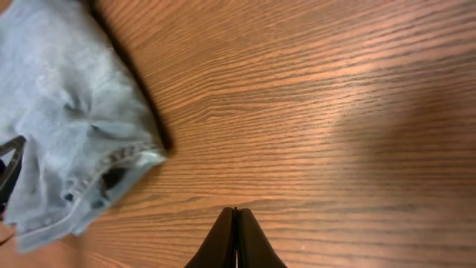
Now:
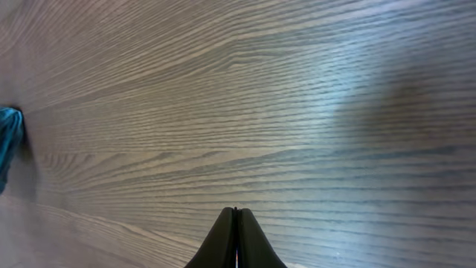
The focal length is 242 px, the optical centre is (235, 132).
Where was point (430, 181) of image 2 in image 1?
[396, 237]
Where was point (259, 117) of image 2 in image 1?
[235, 167]
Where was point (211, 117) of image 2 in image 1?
[193, 164]
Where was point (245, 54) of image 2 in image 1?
[221, 108]
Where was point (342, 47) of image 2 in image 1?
[305, 105]
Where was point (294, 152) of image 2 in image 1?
[269, 201]
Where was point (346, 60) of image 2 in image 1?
[309, 118]
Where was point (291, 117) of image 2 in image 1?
[264, 168]
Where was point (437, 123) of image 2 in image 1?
[397, 181]
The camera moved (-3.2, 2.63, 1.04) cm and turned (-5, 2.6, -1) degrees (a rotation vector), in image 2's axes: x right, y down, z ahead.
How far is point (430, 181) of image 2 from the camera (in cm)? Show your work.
Match in image 1: (396, 237)
Lens distortion: small
Without the rotation = (396, 237) rotated by (5, -2.6, 1) degrees = (374, 213)
Shift in x = 374 - 430 = -56 px
Pixels from centre = 374 - 235 = 139 px
Depth = (focal length * move right - pixels from centre * move ahead) / shift = (242 * (-3.2) - 139 * 1.04) / (-56) = (-774.4 - 144.56) / (-56) = -918.96 / (-56) = 16.4 cm
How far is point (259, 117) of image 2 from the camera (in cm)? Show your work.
Match in image 1: (235, 167)
Lens distortion: small
Without the rotation = (235, 167) rotated by (5, -2.6, 1) degrees = (224, 146)
Shift in x = 224 - 259 = -35 px
Pixels from centre = 224 - 235 = -11 px
Depth = (focal length * move right - pixels from centre * move ahead) / shift = (242 * (-3.2) - (-11) * 1.04) / (-35) = (-774.4 - (-11.44)) / (-35) = -762.96 / (-35) = 21.8 cm
